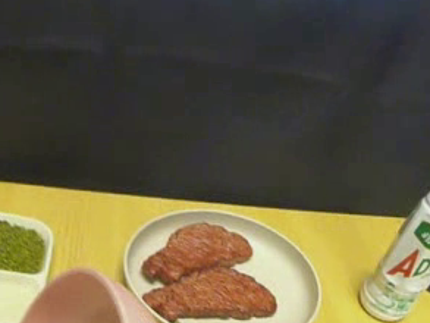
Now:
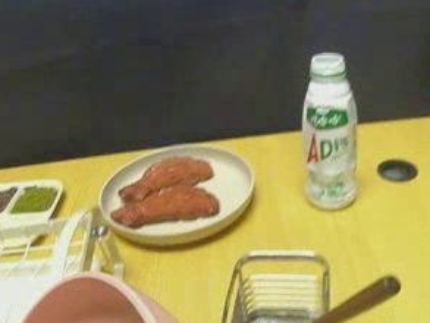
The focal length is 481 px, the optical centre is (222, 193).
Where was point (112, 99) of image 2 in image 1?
[120, 123]
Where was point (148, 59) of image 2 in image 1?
[188, 87]
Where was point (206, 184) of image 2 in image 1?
[247, 269]
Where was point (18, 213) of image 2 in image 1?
out of view
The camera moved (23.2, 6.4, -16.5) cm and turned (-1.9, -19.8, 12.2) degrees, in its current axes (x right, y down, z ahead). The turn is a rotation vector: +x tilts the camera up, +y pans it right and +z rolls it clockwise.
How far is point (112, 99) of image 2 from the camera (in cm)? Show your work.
Same point in image 1: (120, 123)
Lens distortion: too large to triangulate
Depth by eye ≈ 74.8 cm
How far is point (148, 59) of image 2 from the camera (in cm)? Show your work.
Same point in image 1: (188, 87)
Lens distortion: too large to triangulate
Depth by eye ≈ 71.0 cm
